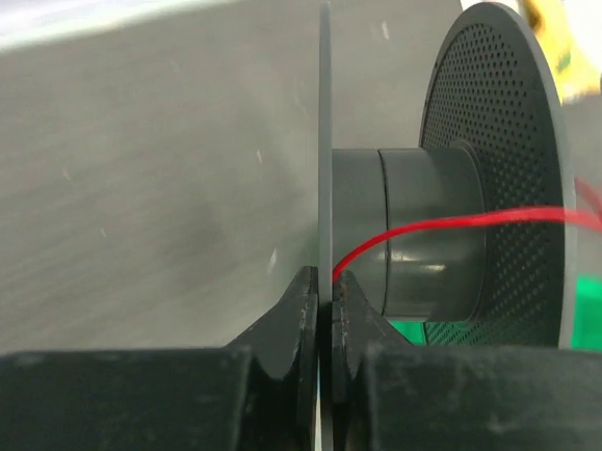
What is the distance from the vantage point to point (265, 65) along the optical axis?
565 millimetres

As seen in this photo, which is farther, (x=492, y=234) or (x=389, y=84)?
(x=389, y=84)

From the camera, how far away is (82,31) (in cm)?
52.7

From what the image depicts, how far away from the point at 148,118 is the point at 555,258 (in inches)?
19.09

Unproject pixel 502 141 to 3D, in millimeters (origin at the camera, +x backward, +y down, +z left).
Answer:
(-151, -29, -70)

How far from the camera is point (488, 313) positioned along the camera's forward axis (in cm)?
15.7

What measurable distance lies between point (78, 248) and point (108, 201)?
0.187ft

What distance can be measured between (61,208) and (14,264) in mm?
69

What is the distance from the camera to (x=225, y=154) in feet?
1.724

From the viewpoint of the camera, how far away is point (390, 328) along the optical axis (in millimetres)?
90

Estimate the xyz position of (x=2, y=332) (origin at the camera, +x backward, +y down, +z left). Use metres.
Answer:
(-0.438, 0.100, 0.279)

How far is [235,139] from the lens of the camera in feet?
1.747

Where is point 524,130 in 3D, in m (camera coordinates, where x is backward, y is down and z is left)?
(-0.137, -0.030, -0.071)

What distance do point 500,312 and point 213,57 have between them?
50.0 centimetres

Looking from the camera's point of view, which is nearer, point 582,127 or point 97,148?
point 97,148

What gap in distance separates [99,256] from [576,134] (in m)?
0.667

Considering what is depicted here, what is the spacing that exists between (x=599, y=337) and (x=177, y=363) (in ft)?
2.073

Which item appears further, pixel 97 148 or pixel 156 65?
pixel 156 65

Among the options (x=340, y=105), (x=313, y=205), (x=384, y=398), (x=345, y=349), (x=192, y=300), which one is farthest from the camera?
(x=340, y=105)

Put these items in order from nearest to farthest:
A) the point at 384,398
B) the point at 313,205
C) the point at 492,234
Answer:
the point at 384,398 → the point at 492,234 → the point at 313,205

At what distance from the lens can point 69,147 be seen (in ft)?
1.615

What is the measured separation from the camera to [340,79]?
583 millimetres

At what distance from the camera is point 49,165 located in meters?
0.483
